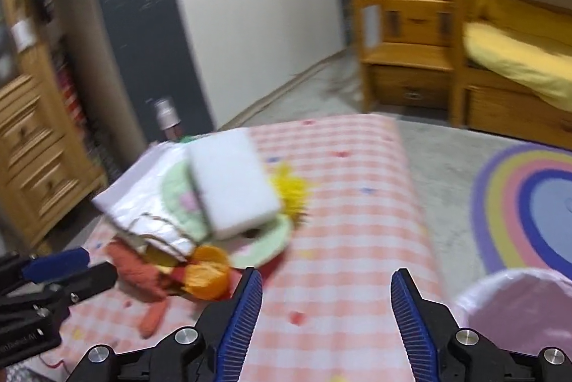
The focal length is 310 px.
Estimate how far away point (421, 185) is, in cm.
100.1
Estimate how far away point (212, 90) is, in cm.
135.1
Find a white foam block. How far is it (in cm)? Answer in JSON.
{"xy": [236, 192], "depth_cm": 27.4}
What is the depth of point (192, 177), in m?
0.295
